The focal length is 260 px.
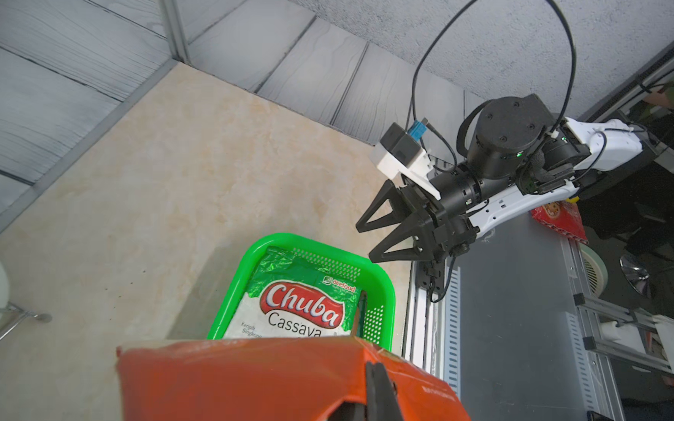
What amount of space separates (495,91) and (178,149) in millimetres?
767

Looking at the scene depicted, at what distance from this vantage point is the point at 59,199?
0.483m

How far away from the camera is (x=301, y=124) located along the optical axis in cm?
71.3

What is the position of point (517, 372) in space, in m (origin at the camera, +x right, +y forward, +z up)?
(0.396, 0.513, -0.332)

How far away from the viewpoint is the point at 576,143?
293 mm

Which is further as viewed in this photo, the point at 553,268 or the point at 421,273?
the point at 553,268

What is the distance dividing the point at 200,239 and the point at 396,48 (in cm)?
61.5

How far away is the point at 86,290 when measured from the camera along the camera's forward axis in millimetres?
425

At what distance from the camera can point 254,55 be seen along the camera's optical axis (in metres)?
0.701

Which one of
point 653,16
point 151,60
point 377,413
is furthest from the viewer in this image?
point 151,60

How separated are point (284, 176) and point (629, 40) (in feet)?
2.517

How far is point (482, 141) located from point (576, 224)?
819mm

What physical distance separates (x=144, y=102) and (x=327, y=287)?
579 millimetres

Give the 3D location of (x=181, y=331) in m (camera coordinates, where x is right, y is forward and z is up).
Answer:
(-0.250, 0.425, -0.185)

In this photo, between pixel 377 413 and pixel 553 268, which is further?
pixel 553 268

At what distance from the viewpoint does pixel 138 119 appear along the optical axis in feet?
1.960

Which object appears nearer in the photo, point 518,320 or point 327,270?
point 327,270

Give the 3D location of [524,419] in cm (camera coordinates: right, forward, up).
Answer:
(38.1, 46.9, -39.7)

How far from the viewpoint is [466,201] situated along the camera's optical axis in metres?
0.300

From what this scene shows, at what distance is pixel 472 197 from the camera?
0.298 meters

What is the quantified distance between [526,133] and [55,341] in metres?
0.643

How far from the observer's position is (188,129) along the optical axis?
0.615 metres

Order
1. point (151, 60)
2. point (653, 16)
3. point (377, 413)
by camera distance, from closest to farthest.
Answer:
point (377, 413)
point (653, 16)
point (151, 60)
